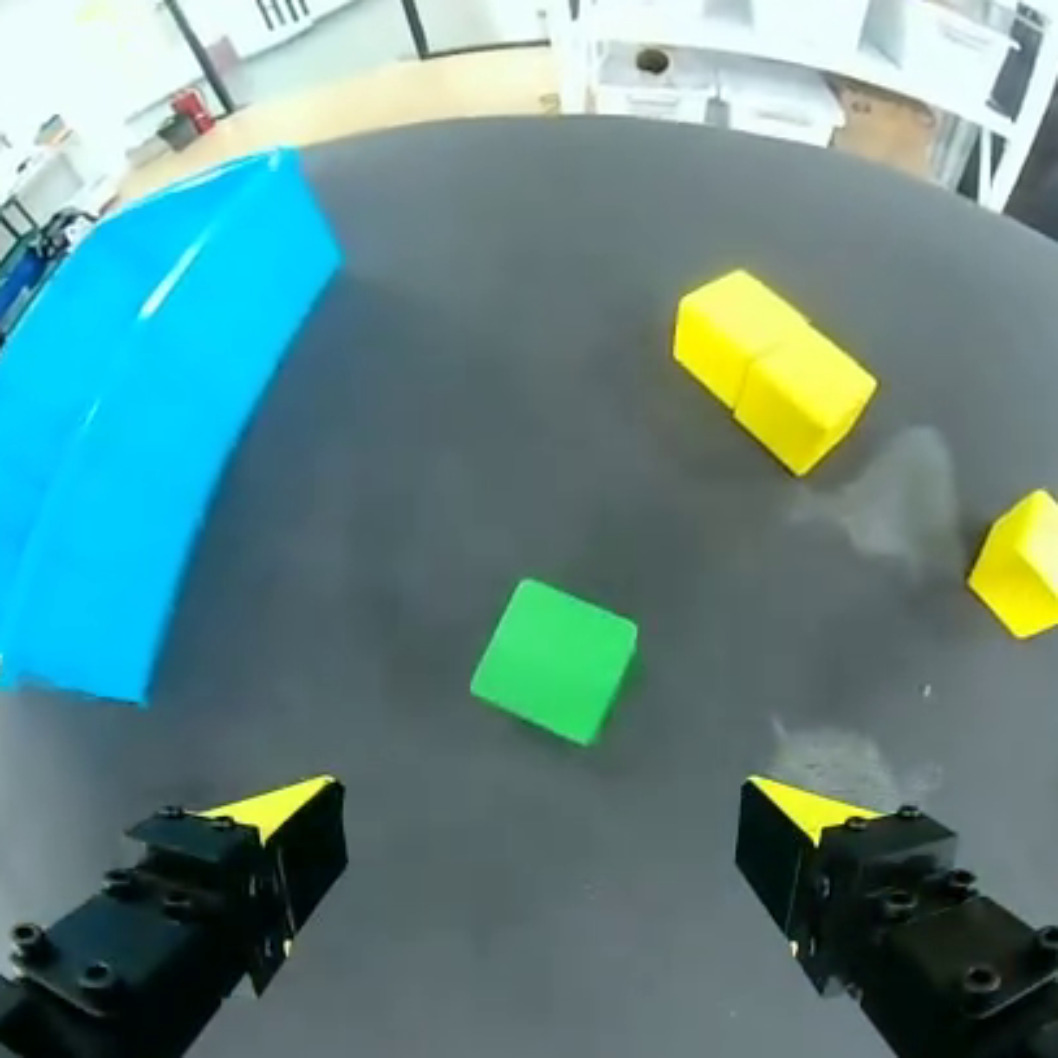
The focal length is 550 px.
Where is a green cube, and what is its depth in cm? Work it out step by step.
Position in the image: (557, 653)
Endpoints: (528, 722), (582, 600)
Apparent size = √((582 − 528)² + (722 − 600)²) = 133 px
Actual size ≈ 2.9 cm
Depth = focal length × actual size ÷ apparent size = 550 × 2.9 ÷ 133 = 12.0 cm
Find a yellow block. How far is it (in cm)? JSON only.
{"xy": [731, 321], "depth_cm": 14.0}
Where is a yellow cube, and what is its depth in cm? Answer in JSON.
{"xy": [1030, 567], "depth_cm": 11.3}
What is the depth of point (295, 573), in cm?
16.5
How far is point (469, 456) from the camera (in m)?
0.169
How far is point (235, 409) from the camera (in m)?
0.178
